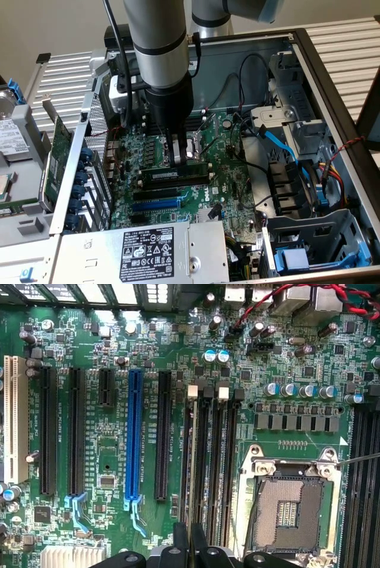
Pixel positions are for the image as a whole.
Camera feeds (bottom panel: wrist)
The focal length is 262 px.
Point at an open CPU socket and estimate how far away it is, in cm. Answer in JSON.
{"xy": [290, 513], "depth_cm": 19.4}
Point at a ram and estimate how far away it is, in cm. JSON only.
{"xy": [192, 457], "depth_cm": 18.7}
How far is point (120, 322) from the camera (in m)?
0.184
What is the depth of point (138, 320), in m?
0.184
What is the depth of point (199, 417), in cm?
18.8
